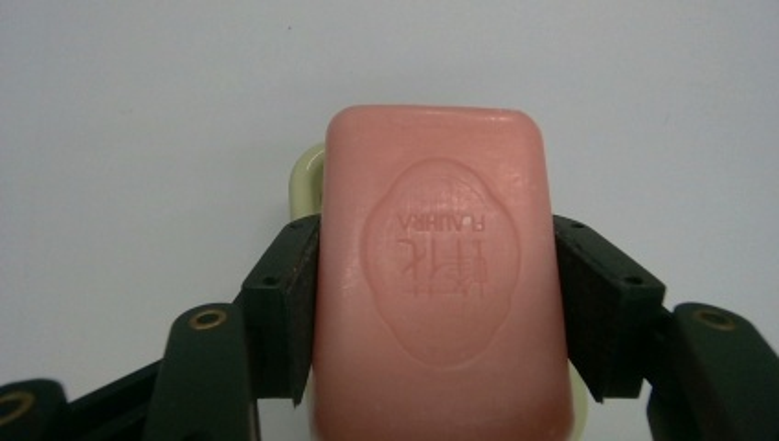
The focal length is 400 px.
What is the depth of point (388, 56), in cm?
22.2
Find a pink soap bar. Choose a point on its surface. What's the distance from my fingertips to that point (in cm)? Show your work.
Where the fingertips would meet: at (423, 247), depth: about 11.4 cm
Pink soap bar: at (441, 361), depth: about 7.5 cm
Forward = object depth - fingertip depth = 7.5 - 11.4 = -3.9 cm
Right of the fingertips: about 0.0 cm
Down from the fingertips: about 1.9 cm
Distance = sqrt(forward^2 + right^2 + down^2) = sqrt((-3.9)^2 + 0.0^2 + 1.9^2) = 4.3 cm
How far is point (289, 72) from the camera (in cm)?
21.4
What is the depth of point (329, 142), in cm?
8.8
